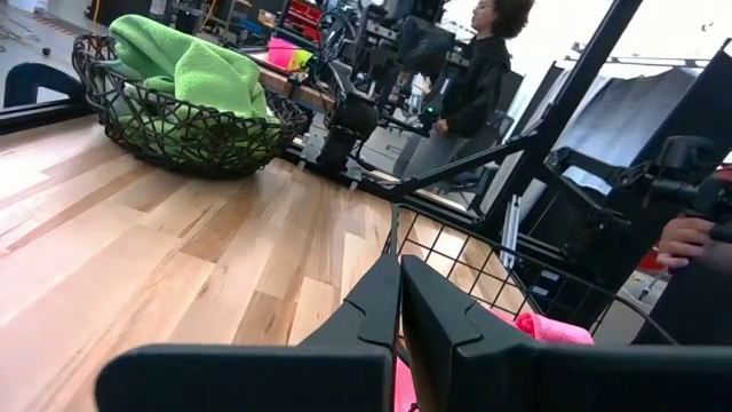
<question>Depth estimate for the spot at pixel (562,334), please. Measure in cm.</question>
<answer>27.4 centimetres</answer>
<question>For the spot at pixel (96,126) and the spot at pixel (241,266), whose distance to the camera is larger?</question>
<answer>The spot at pixel (96,126)</answer>
<question>What's the depth of the spot at pixel (28,260) in this frame? Measure in cm.</question>
<answer>28.3 centimetres</answer>
<question>Next, the distance between the spot at pixel (277,189) and the spot at pixel (383,32). Measure in cm.</question>
<answer>28.0 centimetres</answer>
<question>closer one? the spot at pixel (81,182) / the spot at pixel (383,32)</question>
<answer>The spot at pixel (81,182)</answer>
